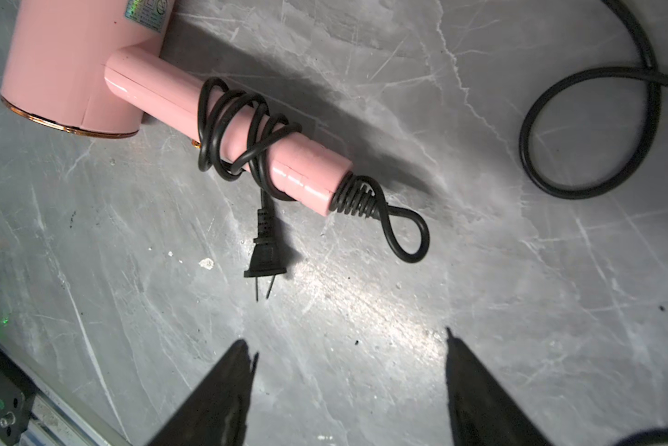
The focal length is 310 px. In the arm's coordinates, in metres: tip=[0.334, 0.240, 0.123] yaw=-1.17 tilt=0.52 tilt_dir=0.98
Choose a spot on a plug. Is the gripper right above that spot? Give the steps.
Plug: at (264, 255)
Spot straight below the gripper: (391, 258)
Offset right in the image: about -0.084 m
Offset up in the image: about -0.001 m
Image right, in the arm's axes = (cos(yaw), sin(yaw)) = (cos(-1.17), sin(-1.17)) = (0.390, -0.921)
Image up, in the arm's axes = (-sin(yaw), cos(yaw)) = (0.921, 0.390)
Move = offset right * image right + offset up * image up = -0.084 * (0.390, -0.921) + (-0.001) * (0.921, 0.390) = (-0.034, 0.077) m
Target = tip + move = (0.334, 0.240) + (-0.034, 0.077) = (0.300, 0.317) m
Length of the move = sqrt((-0.034)^2 + 0.077^2) = 0.084 m
Lined up (within 0.02 m)? 0.084 >= 0.02, so no
